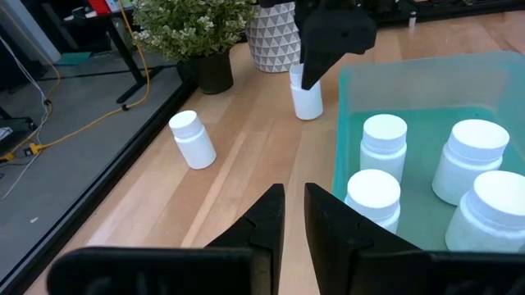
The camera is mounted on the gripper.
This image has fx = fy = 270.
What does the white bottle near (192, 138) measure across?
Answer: Close to 3.9 cm.
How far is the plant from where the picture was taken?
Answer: It's 37.3 cm away.
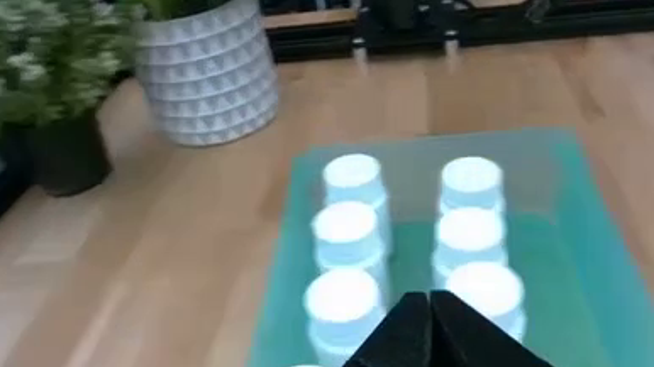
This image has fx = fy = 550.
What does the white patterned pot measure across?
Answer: Close to 12.3 cm.
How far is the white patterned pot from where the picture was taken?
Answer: It's 49.8 cm away.
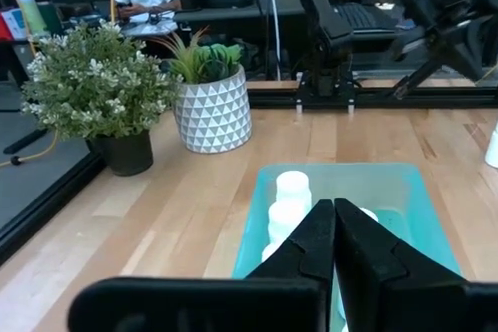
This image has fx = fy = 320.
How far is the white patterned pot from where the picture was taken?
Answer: It's 52.7 cm away.
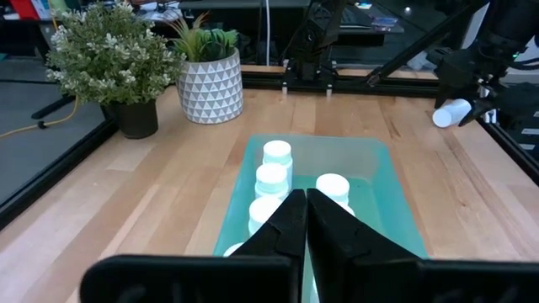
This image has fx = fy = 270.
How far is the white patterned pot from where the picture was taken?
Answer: It's 51.0 cm away.
